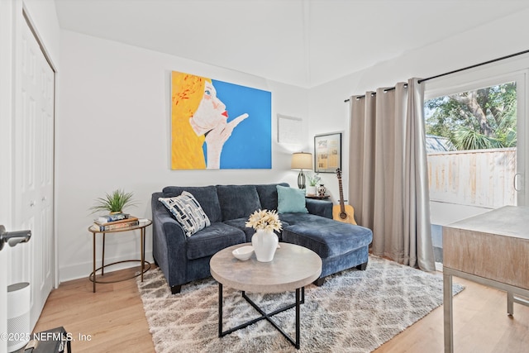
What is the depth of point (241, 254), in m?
1.845
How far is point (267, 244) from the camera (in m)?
1.789
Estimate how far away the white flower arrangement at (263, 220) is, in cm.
180.5
